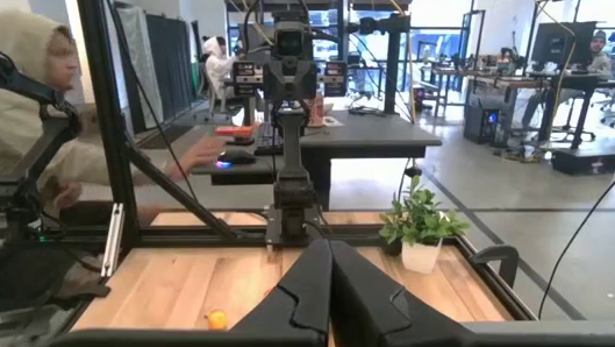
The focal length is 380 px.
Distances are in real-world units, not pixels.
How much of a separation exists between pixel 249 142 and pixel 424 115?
14.133 ft

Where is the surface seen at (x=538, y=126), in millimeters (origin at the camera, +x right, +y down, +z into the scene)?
(2467, -500, 4123)

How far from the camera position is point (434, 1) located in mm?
4623

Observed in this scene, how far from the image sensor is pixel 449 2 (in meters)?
4.614

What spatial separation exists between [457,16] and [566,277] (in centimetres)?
355.7

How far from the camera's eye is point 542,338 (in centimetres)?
3.5

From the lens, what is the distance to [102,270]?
2.335 feet

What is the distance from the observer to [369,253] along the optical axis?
0.808m

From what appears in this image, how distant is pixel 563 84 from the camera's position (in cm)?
376.8

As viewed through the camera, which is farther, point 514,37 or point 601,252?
point 514,37

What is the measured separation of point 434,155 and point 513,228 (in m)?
1.729

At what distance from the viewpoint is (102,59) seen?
2.237 feet

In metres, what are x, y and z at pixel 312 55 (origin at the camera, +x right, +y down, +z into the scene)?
(0.007, -0.192, 0.633)

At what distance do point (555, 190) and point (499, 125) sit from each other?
1257 mm

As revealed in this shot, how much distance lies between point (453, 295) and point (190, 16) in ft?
17.603

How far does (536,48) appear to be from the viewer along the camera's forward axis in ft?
12.456

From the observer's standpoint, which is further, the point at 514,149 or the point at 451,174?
the point at 514,149

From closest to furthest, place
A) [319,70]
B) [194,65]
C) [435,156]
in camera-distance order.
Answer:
[319,70], [435,156], [194,65]

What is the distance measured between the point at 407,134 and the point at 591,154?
3386 millimetres

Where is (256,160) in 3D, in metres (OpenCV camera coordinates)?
(-0.160, -0.041, 1.192)

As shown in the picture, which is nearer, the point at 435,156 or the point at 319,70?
the point at 319,70

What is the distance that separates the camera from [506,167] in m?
3.856

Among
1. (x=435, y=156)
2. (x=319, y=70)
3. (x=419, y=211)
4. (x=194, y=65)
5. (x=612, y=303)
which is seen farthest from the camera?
(x=194, y=65)
